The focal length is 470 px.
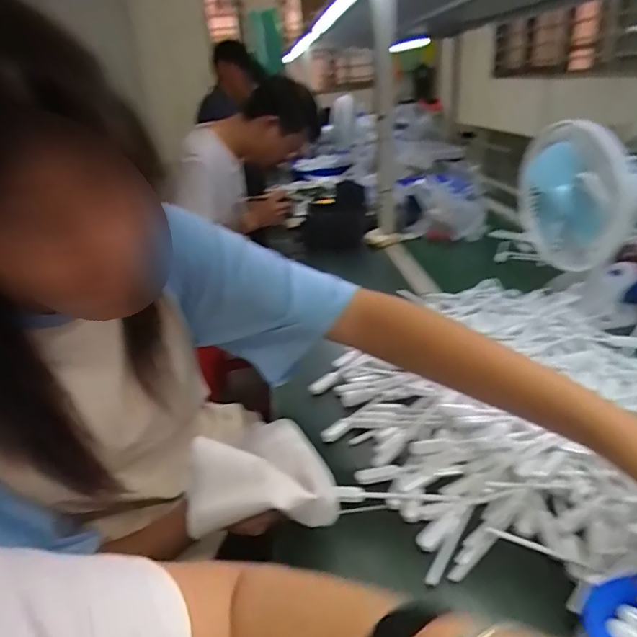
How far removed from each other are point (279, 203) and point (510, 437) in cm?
114.7

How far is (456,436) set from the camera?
1.738 feet

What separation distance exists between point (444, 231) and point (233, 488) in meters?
0.95

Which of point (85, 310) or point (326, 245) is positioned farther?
point (326, 245)

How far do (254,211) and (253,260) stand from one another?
989mm

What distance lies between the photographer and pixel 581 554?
0.41 meters

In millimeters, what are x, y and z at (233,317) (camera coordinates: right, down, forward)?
(-105, -1, 584)

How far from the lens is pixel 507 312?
75.0 centimetres

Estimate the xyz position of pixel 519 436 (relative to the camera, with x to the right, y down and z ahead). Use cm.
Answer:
(21.6, 12.6, 50.3)

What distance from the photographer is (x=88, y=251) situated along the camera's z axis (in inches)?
14.09

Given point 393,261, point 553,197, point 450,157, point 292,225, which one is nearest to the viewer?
point 553,197

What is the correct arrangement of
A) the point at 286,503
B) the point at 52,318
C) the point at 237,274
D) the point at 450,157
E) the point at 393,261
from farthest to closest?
the point at 450,157, the point at 393,261, the point at 237,274, the point at 52,318, the point at 286,503

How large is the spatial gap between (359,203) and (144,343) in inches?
33.24

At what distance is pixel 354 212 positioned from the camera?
4.163ft

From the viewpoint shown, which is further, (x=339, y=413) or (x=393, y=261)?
(x=393, y=261)

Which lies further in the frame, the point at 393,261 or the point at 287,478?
the point at 393,261

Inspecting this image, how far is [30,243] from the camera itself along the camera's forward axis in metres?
0.33

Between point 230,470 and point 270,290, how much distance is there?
0.23 metres

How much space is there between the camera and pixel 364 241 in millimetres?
1190

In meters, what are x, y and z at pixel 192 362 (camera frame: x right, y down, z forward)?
(-0.181, 0.062, 0.669)

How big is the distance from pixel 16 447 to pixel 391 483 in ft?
1.22

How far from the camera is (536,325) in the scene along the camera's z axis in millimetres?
673

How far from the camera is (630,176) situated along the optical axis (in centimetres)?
64.9
